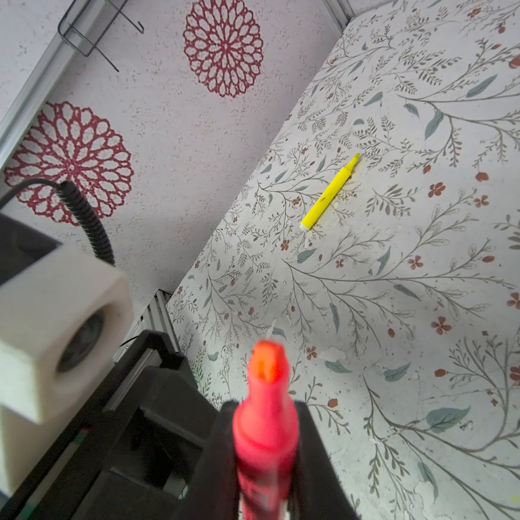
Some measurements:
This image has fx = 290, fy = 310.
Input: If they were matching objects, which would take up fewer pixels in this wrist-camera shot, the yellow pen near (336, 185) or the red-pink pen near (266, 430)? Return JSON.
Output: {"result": "the yellow pen"}
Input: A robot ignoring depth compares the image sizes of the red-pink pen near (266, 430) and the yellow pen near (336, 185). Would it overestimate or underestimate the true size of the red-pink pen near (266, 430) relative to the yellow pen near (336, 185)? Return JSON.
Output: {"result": "overestimate"}
